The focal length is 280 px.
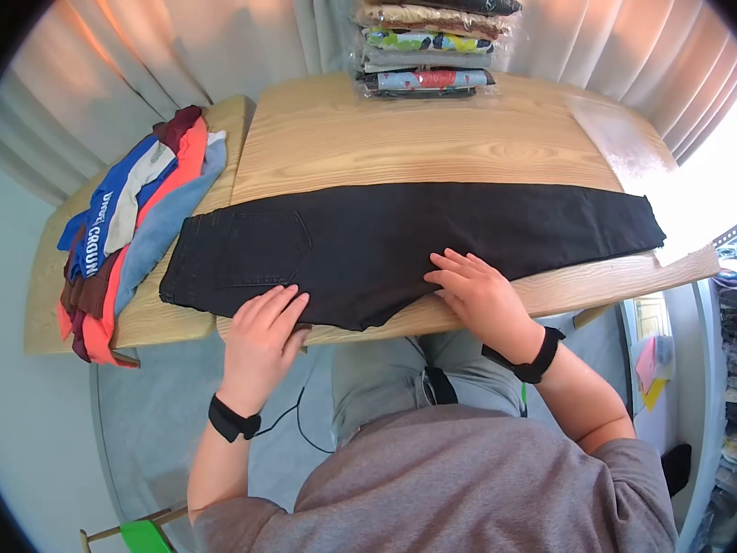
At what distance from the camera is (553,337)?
0.837 feet

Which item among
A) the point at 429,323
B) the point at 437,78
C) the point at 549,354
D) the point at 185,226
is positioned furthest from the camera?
the point at 437,78

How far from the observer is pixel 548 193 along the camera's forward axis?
36.1cm

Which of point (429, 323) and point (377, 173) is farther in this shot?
point (377, 173)

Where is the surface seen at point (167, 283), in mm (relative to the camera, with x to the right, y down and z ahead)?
(-288, 7, 330)

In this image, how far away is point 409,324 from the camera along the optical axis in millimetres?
330

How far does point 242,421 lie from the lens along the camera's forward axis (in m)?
0.26

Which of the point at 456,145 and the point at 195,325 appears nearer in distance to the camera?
the point at 195,325

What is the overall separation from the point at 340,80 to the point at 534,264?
0.54m

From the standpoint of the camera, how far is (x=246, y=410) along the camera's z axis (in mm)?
264

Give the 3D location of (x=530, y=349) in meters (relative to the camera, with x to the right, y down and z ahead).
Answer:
(0.166, 0.074, 0.249)

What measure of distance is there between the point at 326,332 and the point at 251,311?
0.09 m

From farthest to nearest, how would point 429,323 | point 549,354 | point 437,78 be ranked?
point 437,78
point 429,323
point 549,354

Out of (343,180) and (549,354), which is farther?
(343,180)

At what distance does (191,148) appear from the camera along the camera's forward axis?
463 millimetres

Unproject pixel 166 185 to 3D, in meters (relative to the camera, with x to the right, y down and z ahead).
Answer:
(-0.388, -0.177, 0.422)

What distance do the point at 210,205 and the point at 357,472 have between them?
1.468 feet

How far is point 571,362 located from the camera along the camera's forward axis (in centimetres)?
24.7

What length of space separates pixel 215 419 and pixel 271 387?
0.08 metres

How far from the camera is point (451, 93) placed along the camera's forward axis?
0.46m

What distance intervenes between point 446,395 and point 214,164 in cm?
56.3

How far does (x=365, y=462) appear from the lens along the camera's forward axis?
0.21 m

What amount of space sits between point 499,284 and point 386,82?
40.2 centimetres
